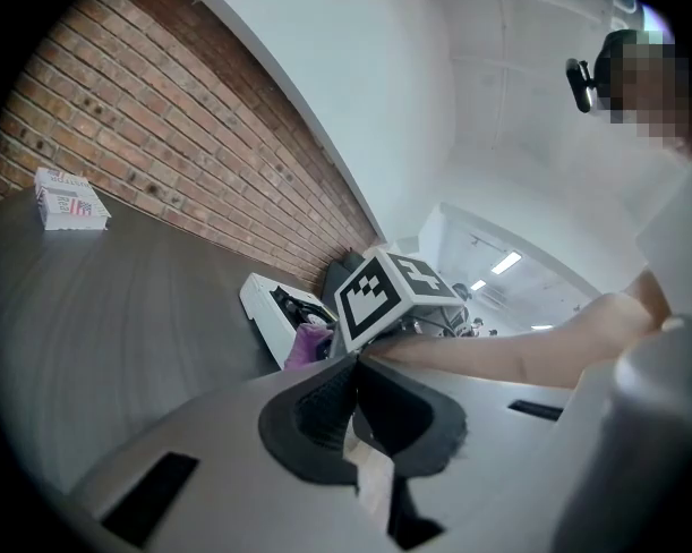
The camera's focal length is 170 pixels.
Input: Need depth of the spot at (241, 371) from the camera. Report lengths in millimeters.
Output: 250 mm
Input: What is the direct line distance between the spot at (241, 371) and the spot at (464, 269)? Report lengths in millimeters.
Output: 5501 mm
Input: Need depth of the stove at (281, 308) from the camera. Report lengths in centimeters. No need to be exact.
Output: 38 cm
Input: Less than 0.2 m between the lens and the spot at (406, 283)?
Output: yes
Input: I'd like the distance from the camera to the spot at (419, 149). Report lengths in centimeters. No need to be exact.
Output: 115 cm
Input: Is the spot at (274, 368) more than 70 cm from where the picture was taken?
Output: no
